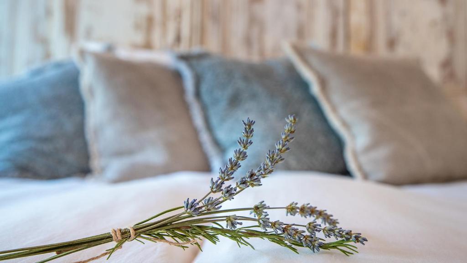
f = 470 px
- Edge to edge, how wide is the beige pillow at pixel 136,118 (cm)? Format: JSON
- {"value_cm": 38.3}
- Work out how long the pillow at pixel 261,104 is. Use cm. Format: JSON
- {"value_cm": 50.9}
- What distance separates the beige pillow at pixel 136,118 from the pillow at pixel 261,104 (cm)? Format: JSON
- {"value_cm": 31.8}
